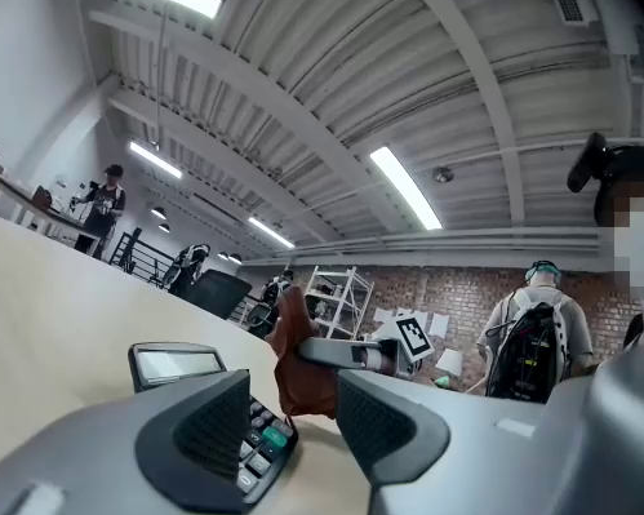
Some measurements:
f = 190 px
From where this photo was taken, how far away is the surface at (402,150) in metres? In camera coordinates, the surface at (402,150) has a depth of 2.16 m.
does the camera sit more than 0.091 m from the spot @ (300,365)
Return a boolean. True
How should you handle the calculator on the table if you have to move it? Grip it gently by its edges and avoid pressing on its screen or keys.
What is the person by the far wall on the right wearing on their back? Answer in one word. Backpack
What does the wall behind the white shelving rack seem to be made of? It seems to be made of bricks.
